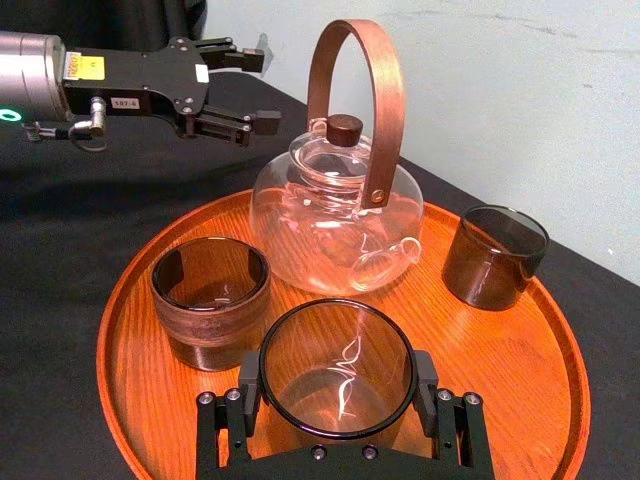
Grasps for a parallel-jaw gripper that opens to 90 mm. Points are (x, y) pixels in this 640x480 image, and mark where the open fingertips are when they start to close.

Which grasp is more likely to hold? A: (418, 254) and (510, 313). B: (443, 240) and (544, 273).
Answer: B

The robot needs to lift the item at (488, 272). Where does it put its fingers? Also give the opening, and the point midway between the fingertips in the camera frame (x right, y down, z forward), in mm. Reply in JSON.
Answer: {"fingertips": [[439, 237], [549, 279]], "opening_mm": 87, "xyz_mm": [136, 9, 315]}

